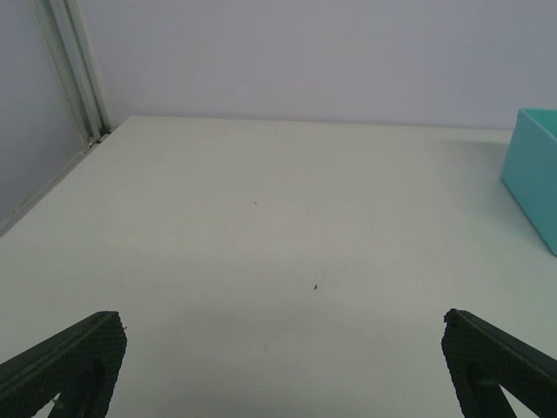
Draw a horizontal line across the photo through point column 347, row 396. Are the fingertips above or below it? In the photo, the fingertips are above point column 347, row 396.
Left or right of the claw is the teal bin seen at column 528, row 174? From what I can see, right.
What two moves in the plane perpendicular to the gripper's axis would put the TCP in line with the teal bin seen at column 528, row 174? It's 227 millimeters to the right and 29 millimeters down in the gripper's frame.
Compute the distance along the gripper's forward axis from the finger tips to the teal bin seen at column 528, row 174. About 220 millimeters.
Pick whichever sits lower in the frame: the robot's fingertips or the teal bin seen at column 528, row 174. The robot's fingertips are lower in the frame.
